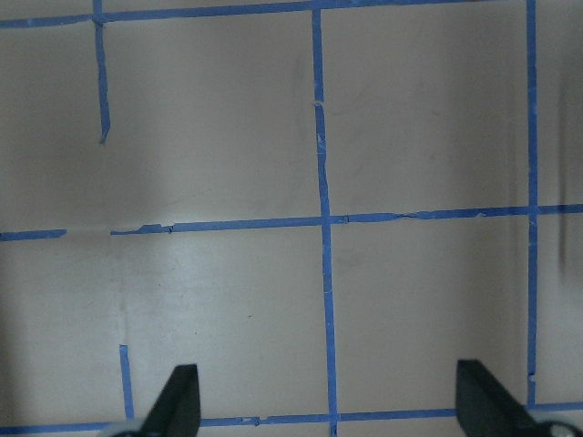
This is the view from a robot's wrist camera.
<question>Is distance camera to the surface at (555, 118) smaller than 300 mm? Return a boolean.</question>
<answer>False</answer>
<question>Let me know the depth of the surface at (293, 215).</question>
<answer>487 mm.</answer>
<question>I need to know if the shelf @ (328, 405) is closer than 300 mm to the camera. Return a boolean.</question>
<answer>False</answer>
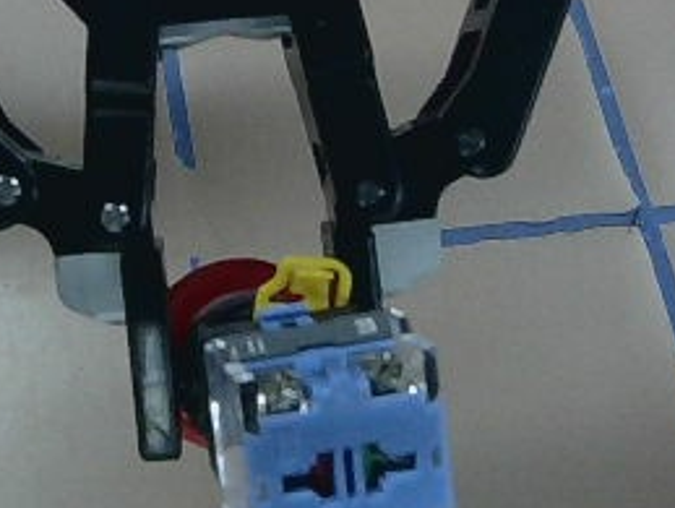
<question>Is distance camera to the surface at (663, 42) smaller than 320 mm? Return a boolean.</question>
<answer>False</answer>
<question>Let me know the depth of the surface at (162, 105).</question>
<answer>660 mm.</answer>
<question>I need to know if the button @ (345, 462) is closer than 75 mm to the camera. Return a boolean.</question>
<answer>False</answer>
